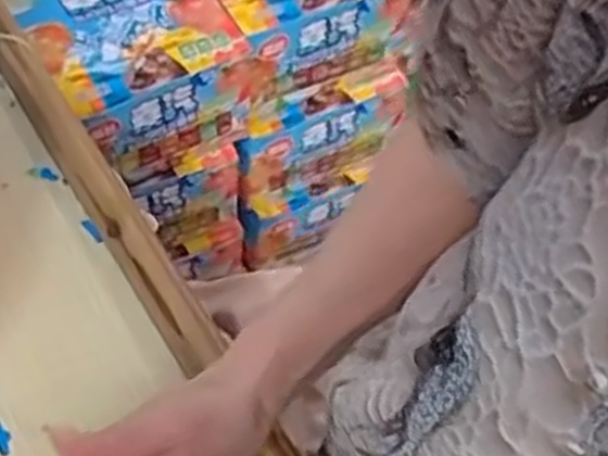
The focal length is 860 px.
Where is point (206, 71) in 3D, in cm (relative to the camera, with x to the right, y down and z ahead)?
(-7.3, -11.4, 64.0)

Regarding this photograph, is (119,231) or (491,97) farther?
(119,231)

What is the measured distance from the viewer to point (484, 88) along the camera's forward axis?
327 millimetres

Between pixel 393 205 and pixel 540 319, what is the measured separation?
0.606 ft

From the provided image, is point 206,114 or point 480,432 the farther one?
point 206,114

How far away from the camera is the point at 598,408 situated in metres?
0.211

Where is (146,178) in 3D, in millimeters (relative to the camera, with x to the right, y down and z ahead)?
(-125, -39, 675)

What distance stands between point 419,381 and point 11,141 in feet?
1.170

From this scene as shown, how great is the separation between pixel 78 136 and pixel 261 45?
7.19 inches

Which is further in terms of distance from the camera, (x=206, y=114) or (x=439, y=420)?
(x=206, y=114)

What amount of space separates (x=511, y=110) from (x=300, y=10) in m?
0.396

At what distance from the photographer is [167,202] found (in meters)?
0.698

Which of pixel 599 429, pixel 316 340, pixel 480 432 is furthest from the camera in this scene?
pixel 316 340

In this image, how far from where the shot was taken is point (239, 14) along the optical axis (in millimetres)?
684

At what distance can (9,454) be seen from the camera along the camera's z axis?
1.343ft

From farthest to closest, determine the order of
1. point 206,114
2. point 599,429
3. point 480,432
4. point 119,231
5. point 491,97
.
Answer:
point 206,114 → point 119,231 → point 491,97 → point 480,432 → point 599,429

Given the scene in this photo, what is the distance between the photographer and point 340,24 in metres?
0.712

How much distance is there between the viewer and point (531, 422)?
0.231 meters

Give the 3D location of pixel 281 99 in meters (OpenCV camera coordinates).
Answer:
(-0.021, -0.105, 0.735)

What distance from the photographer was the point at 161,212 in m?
0.703

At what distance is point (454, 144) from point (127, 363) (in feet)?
0.659

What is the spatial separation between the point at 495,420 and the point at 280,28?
19.25 inches

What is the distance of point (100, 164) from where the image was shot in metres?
0.533
